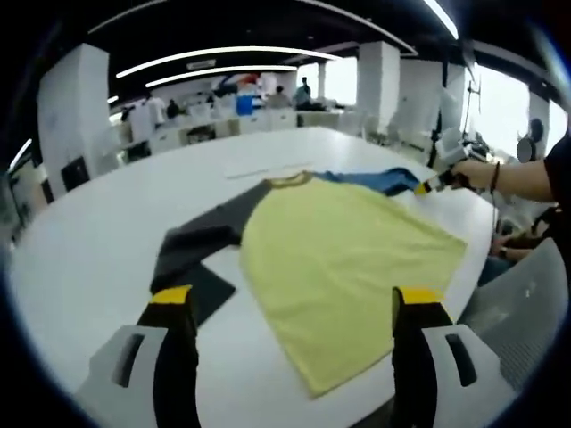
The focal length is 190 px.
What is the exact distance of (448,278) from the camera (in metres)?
0.207

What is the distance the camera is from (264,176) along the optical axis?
0.514 m

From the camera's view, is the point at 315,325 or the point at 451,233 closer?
the point at 315,325

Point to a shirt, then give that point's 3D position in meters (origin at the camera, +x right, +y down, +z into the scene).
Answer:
(343,259), at (0.075, 0.072, 0.263)

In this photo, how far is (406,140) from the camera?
3.808m

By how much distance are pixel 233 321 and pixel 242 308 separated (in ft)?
0.066

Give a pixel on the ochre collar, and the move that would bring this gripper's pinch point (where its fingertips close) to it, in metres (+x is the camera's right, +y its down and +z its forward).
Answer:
(287,179), offset (-0.009, -0.125, 0.352)

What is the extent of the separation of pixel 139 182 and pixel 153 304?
0.685 meters

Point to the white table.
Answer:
(80, 259)

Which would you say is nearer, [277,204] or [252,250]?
[252,250]

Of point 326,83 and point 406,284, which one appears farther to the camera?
point 326,83

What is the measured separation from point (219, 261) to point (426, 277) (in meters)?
0.312

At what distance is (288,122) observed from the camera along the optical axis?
2.422 m

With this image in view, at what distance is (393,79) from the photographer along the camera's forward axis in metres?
3.233

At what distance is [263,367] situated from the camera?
0.455 feet

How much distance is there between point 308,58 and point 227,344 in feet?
23.529

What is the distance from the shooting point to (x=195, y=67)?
4.291 m

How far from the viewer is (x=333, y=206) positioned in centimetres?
37.6

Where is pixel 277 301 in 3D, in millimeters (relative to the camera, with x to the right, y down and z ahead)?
(-17, 111, 208)

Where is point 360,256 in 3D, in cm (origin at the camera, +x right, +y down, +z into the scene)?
(10.3, 7.1, 26.5)
